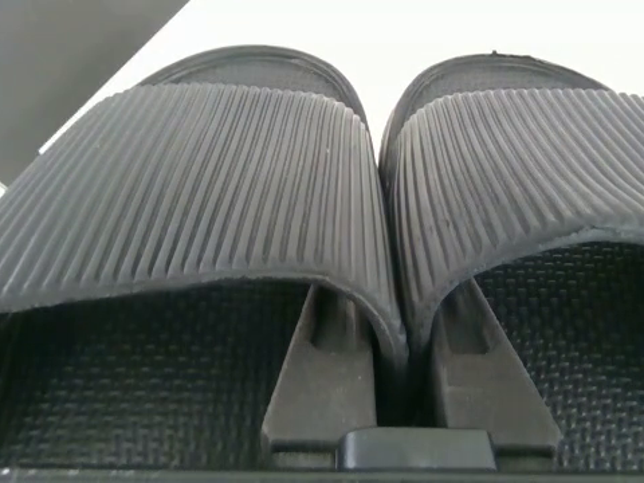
**Roughly how far is the spot at pixel [290, 34] from the spot at pixel [377, 23] in the actual scene? Use centimetres. Leave out the unit.**
6.8

**Roughly how far is the spot at pixel [468, 39] from the spot at pixel [169, 358] in the actual scene? Use centimetres. Leave out the unit.**
31.1

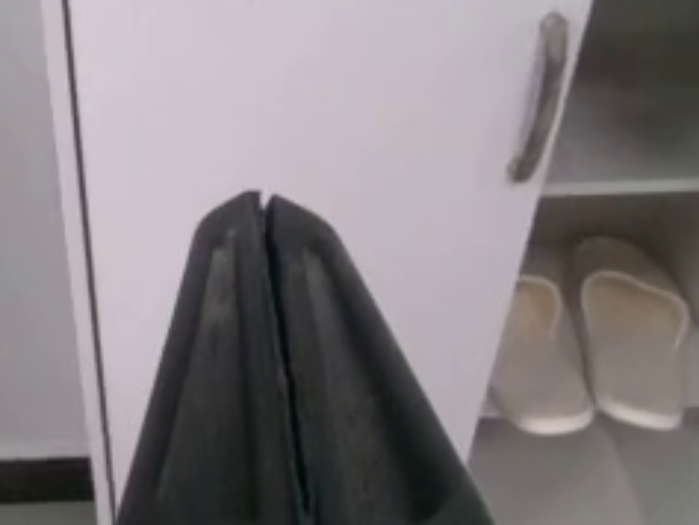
**Roughly how far is the white slippers @ [609, 328] from the spot at pixel [502, 151] in the actual scene? Use centimetres. Leave out the unit.**
35.3

**Roughly how far is the spot at pixel [51, 311] from the spot at pixel [92, 101] in the actual scene? Use centimetres. Leave out the unit.**
49.7

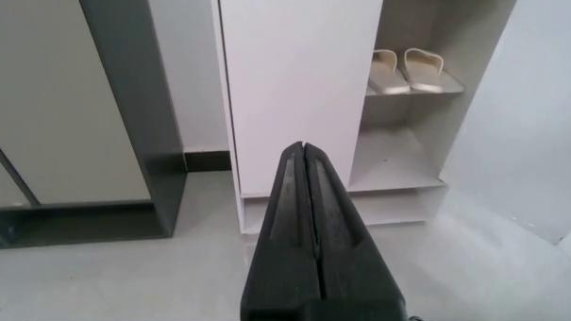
**Roughly how far is the spot at pixel [172, 77] from the floor @ [119, 275] in the actual scene? Use centimetres. Leave out the unit.**
50.1

**Roughly how far is the spot at pixel [300, 70] from the spot at pixel [512, 81] in the actual scene? Use centimetres. Leave out the unit.**
37.3

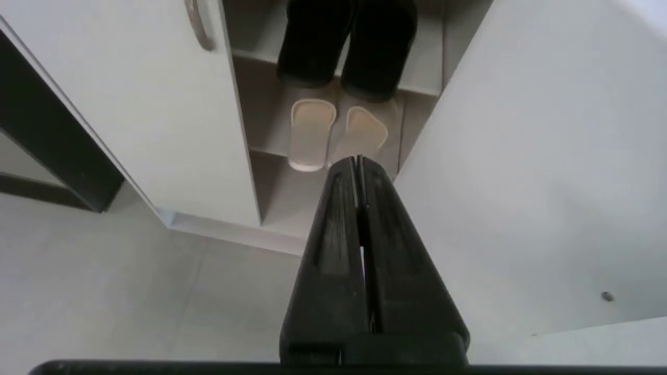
**Roughly how far is the spot at pixel [285, 192] from the spot at pixel [216, 228] in the actual scene? Use centimetres. Leave out the unit.**
25.6

**Roughly how far is the spot at pixel [286, 280] from the spot at pixel [267, 141] in the actual scene? Use centimetres. Leave out the unit.**
43.1

